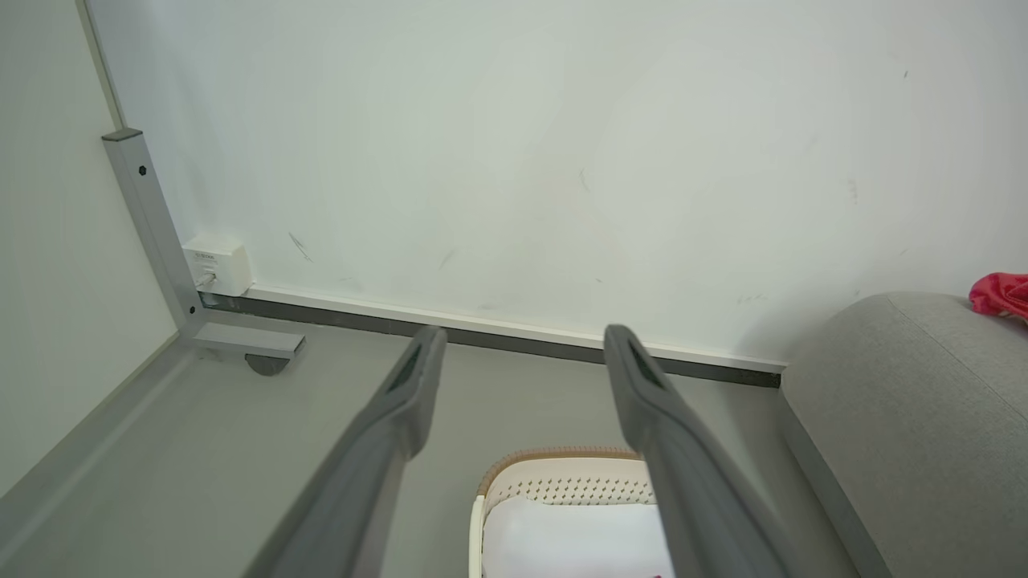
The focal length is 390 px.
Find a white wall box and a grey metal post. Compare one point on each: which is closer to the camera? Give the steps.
White wall box: pixel (215, 266), depth: about 67.6 cm
Grey metal post: pixel (148, 217), depth: about 50.2 cm
Depths: 50.2 < 67.6
Answer: grey metal post
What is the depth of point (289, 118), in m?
0.578
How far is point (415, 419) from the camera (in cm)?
8.3
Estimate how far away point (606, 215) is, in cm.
65.1
